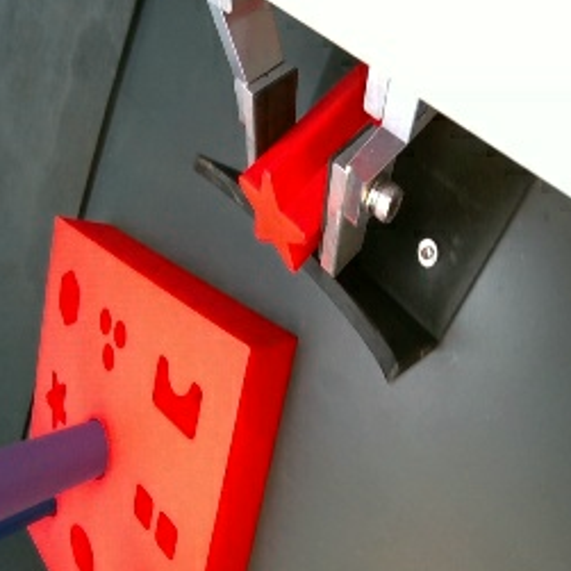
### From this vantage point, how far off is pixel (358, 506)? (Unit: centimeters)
Roughly 20.5 centimetres

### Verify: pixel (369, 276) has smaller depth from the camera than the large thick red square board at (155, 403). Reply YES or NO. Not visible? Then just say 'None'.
YES

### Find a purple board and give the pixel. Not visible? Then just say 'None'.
None

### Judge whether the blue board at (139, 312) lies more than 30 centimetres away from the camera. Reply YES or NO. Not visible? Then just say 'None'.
None

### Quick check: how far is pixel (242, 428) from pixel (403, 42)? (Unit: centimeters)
Roughly 16.8 centimetres

